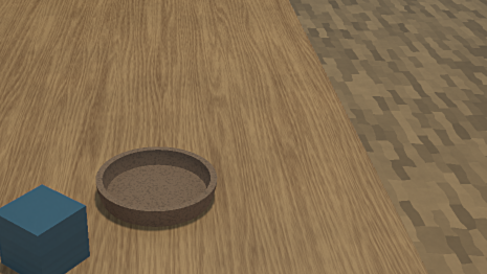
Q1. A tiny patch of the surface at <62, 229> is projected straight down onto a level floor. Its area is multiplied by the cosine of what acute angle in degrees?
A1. 90

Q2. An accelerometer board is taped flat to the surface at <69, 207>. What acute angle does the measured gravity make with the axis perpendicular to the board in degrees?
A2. 1

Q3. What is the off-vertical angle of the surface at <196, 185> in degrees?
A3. 90

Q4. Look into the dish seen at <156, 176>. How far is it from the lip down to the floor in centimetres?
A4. 1

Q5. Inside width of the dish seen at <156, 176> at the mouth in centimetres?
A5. 7

